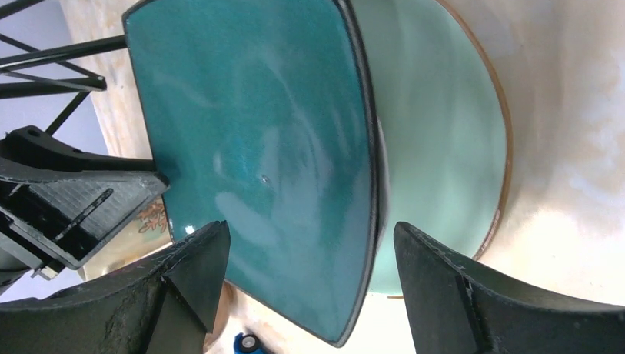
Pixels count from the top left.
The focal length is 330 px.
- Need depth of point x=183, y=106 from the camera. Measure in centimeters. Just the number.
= 20.5
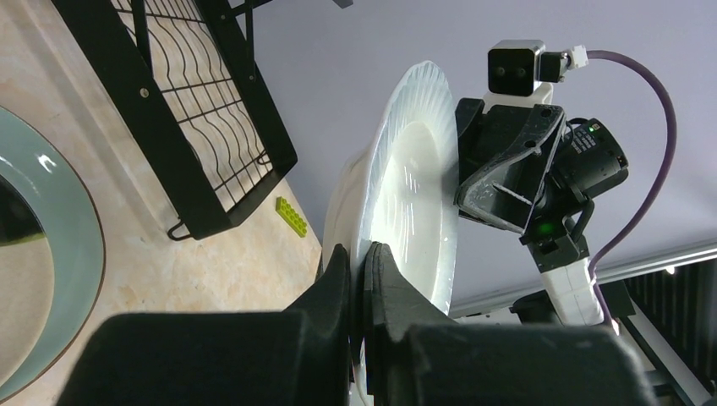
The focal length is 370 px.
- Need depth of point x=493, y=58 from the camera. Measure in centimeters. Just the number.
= 31.8
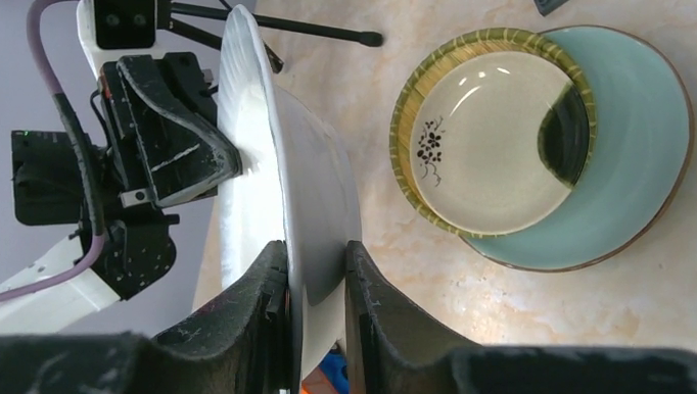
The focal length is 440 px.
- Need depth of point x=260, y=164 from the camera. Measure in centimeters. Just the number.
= 22.9
